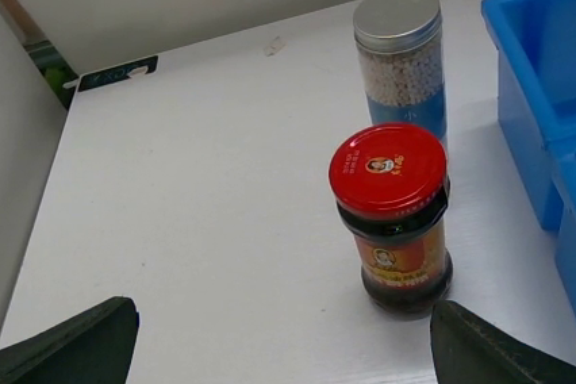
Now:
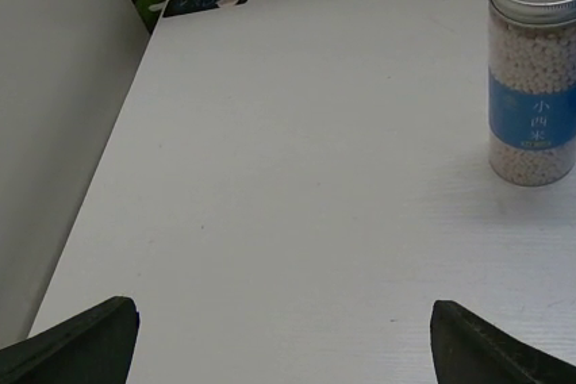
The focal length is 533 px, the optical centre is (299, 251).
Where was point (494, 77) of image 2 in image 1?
[370, 98]
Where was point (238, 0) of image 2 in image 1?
[147, 70]
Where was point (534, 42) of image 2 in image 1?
[393, 65]
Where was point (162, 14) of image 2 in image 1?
[77, 89]
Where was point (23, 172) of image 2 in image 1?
out of view
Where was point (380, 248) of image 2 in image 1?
[303, 254]
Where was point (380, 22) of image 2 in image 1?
[275, 74]
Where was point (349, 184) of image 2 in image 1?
[269, 207]
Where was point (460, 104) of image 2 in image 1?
[351, 130]
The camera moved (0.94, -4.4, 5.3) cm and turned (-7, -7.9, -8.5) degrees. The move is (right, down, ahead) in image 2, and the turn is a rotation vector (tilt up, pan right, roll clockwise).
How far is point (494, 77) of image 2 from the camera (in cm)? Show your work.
Same point in image 1: (370, 98)
Lens distortion: small
With the camera's turn undone = (370, 98) rotated by (7, 7.9, 8.5) degrees = (480, 37)
Parallax in y = 37 - 77 = -40 px
Pixels from centre = 37 - 251 = -214 px
Depth = (focal length · move down - pixels from centre · move ahead) / parallax = (533 · (-4.4) - (-214) · 5.3) / (-40) = (-2345.2 - (-1134.2)) / (-40) = -1211 / (-40) = 30.3 cm
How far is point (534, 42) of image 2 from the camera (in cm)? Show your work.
Same point in image 1: (393, 65)
Lens distortion: small
With the camera's turn undone = (393, 65) rotated by (7, 7.9, 8.5) degrees = (513, 3)
Parallax in y = 3 - 42 = -39 px
Pixels from centre = 3 - 251 = -248 px
Depth = (focal length · move down - pixels from centre · move ahead) / parallax = (533 · (-4.4) - (-248) · 5.3) / (-39) = (-2345.2 - (-1314.4)) / (-39) = -1030.8 / (-39) = 26.4 cm
